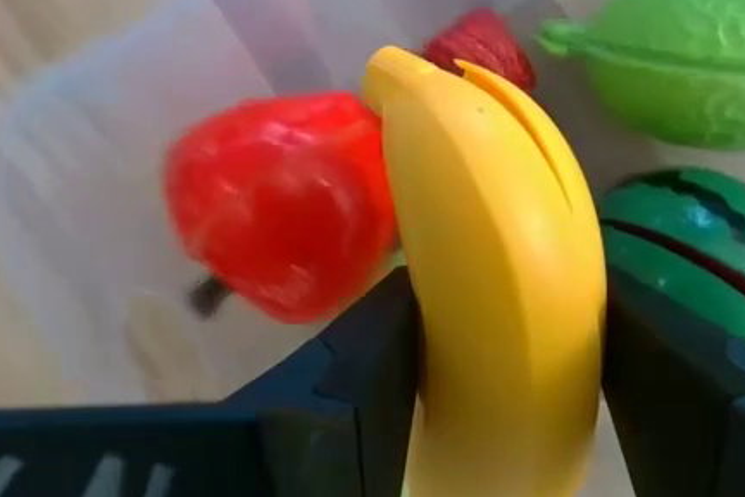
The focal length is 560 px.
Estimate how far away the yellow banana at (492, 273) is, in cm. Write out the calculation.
Actual size ~ 3.0 cm
Opposite edges: (411, 281), (605, 263)
Size in the image = sqrt((605 - 411)**2 + (281 - 263)**2) = 195 px
Depth = focal length * actual size / size in the image = 560 * 3.0 / 195 = 8.6 cm
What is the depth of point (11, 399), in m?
0.19
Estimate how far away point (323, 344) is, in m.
0.07
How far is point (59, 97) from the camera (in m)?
0.18
